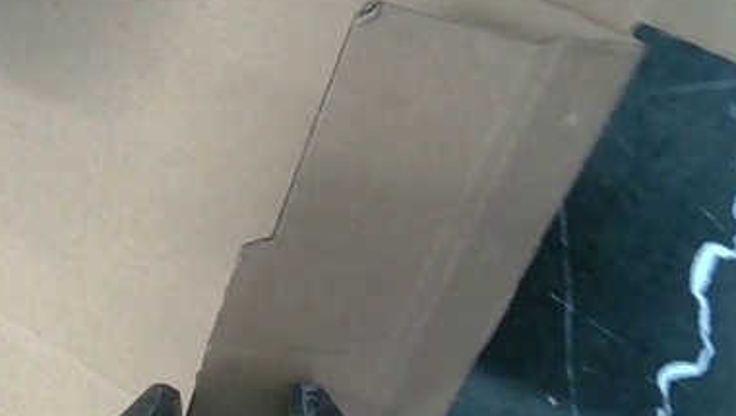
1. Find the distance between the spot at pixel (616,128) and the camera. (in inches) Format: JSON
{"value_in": 6.2}
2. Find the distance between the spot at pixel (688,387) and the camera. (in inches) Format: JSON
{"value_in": 6.5}
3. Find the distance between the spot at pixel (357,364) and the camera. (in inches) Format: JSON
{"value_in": 6.2}
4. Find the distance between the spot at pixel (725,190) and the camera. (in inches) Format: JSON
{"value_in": 6.0}
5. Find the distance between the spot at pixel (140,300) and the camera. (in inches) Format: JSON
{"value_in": 8.1}
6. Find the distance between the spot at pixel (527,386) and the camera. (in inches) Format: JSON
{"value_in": 6.9}
